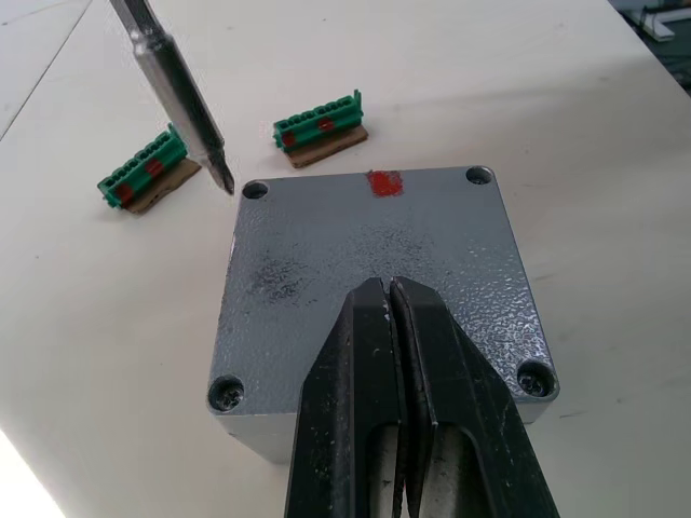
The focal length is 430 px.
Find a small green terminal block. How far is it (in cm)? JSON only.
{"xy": [164, 153], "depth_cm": 20.4}
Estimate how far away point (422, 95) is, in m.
0.235
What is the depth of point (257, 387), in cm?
9.1
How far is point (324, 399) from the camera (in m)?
0.065
